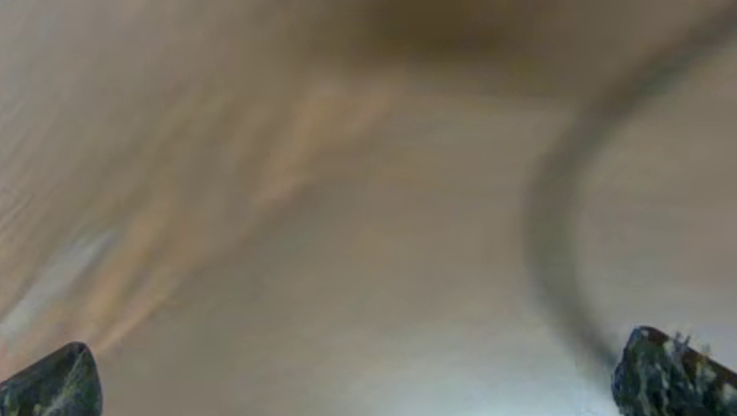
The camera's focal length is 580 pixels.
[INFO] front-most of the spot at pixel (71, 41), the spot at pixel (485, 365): spot at pixel (485, 365)
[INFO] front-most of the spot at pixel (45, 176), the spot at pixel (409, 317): spot at pixel (409, 317)
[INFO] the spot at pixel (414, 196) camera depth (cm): 22.6
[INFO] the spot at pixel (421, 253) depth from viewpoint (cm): 22.5
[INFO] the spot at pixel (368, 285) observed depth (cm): 23.2
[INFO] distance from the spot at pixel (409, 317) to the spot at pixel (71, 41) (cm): 20.8
